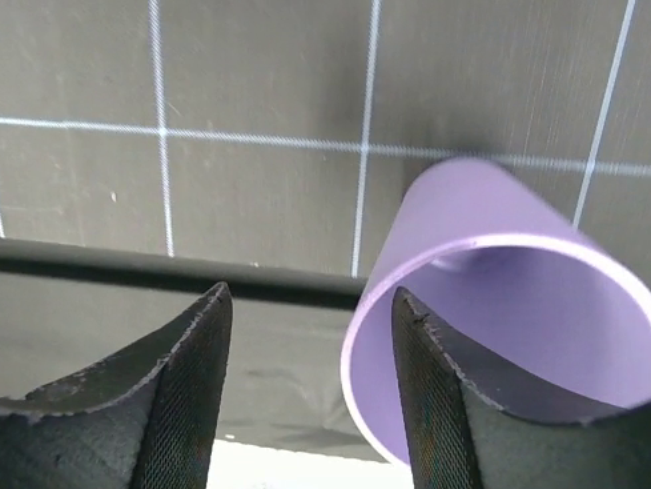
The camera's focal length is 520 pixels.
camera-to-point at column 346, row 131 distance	25 cm.
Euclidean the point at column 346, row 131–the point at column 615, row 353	15 cm.
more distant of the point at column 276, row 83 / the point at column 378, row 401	The point at column 276, row 83.
